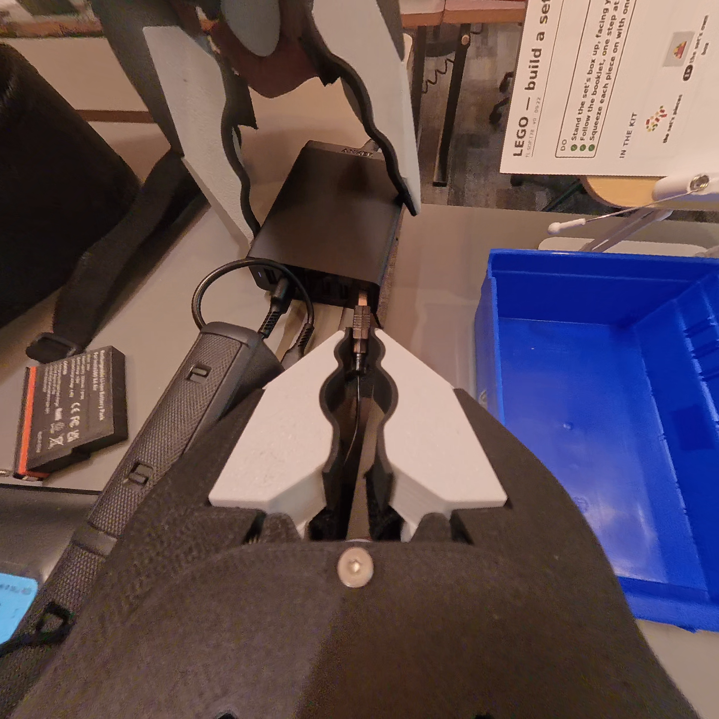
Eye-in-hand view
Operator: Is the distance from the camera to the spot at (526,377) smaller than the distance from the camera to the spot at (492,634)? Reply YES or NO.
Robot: NO
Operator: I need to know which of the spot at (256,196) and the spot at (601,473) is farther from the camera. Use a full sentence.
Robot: Between the spot at (256,196) and the spot at (601,473), the object deeper in the scene is the spot at (601,473).
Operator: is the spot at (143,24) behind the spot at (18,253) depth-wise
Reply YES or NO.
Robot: NO
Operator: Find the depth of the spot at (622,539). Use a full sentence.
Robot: The distance between the lens and the spot at (622,539) is 27.5 centimeters.
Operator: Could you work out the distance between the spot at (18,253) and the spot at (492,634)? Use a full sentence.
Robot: The actual distance between the spot at (18,253) and the spot at (492,634) is close to 25.3 centimeters.
